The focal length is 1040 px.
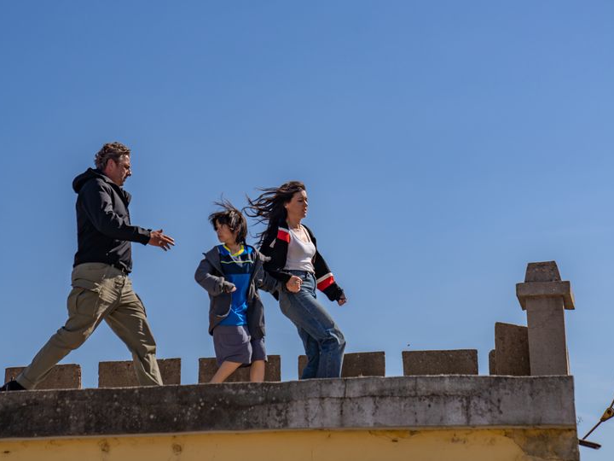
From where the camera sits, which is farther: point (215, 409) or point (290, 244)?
point (290, 244)

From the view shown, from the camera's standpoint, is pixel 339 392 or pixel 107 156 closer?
pixel 339 392

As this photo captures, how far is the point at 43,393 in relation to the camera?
6.70 metres

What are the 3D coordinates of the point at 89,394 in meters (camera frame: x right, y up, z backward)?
(-1.40, -1.06, -6.65)

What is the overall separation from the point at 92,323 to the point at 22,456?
1014 millimetres

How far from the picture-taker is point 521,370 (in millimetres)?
7378

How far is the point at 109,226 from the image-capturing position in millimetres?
7166

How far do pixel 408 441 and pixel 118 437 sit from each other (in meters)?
1.86

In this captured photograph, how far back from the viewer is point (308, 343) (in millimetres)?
7685

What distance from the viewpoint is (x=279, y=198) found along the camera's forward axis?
818cm

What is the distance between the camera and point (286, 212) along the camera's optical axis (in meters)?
8.14

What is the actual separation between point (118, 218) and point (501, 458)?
119 inches

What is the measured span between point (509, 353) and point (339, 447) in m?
1.56

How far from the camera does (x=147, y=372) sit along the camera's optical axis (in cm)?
736

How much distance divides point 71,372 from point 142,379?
0.72m

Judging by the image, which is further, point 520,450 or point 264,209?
point 264,209

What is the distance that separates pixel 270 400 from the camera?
6.56 metres

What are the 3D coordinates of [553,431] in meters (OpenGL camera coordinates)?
(1.52, -1.24, -6.45)

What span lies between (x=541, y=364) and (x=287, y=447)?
187cm

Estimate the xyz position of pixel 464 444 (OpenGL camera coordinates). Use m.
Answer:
(0.98, -1.34, -6.51)

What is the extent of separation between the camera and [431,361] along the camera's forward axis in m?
7.47
